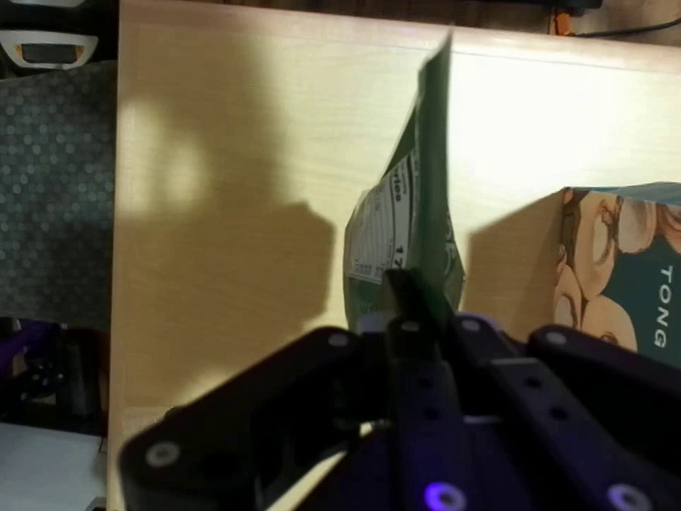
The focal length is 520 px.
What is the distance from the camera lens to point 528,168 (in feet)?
1.598

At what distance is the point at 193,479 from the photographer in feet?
0.270

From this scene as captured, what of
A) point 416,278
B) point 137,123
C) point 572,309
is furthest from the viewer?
point 137,123

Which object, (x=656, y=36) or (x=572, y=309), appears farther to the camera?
(x=656, y=36)

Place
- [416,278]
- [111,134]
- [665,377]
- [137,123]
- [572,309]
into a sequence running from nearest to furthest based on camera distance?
[665,377] < [416,278] < [572,309] < [137,123] < [111,134]

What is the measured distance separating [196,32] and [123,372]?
35.0 cm

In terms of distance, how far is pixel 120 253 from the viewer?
0.520 meters

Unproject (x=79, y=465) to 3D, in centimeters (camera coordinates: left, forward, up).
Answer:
(60.8, 118.6, -48.8)

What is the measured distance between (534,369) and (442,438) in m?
0.031

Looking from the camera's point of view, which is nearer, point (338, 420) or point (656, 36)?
point (338, 420)

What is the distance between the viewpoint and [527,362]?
10.7 cm

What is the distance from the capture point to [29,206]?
80.1 cm

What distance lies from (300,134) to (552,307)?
293mm

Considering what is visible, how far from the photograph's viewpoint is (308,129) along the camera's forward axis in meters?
0.487

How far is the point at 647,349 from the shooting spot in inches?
13.48

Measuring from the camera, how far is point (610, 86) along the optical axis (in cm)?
47.2

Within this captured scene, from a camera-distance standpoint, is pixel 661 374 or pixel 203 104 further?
pixel 203 104

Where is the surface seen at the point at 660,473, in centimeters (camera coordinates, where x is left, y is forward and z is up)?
(-4.6, 7.6, -3.1)

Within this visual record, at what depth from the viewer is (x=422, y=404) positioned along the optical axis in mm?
93

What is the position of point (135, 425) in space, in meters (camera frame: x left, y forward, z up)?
(0.221, 0.552, -0.183)

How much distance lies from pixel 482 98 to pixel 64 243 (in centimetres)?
66.7

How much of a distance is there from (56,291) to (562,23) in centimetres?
115.4
